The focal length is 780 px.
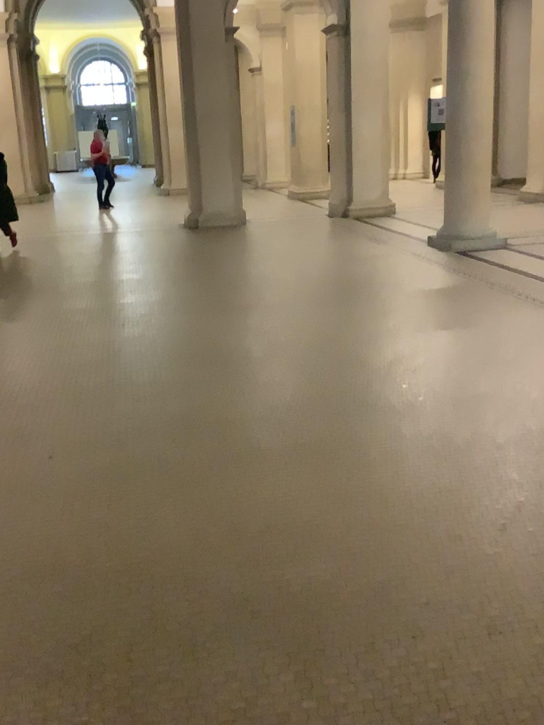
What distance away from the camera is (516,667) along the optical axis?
2335 mm

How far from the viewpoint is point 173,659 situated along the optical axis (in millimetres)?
2401

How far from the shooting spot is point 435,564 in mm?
2857

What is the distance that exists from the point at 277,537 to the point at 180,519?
43cm

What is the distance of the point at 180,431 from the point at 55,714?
81.8 inches

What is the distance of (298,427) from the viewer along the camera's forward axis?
417 centimetres

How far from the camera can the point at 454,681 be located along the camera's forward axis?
7.49 feet

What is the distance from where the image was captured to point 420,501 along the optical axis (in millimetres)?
3320

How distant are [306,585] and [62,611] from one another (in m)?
0.83

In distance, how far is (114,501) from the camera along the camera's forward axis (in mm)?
3416

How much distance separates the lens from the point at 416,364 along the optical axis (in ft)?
16.5

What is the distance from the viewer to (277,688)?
2.27m

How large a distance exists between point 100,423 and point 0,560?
55.1 inches

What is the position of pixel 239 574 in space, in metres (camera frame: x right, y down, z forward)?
(-0.12, 0.76, 2.84)

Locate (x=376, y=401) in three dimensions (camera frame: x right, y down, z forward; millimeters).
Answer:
(590, 221, 4470)

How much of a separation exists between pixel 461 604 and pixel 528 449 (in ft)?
4.45

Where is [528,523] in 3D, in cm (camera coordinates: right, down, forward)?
(99, 62, 312)
